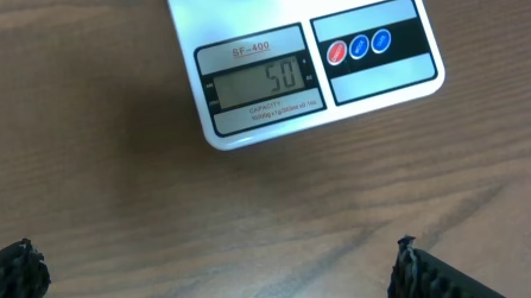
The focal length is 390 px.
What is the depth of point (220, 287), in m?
0.217
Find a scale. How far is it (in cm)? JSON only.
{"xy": [307, 39], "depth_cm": 23.1}
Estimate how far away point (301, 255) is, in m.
0.222
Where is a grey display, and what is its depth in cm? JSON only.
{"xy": [272, 78], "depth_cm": 22.7}
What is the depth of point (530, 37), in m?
0.253
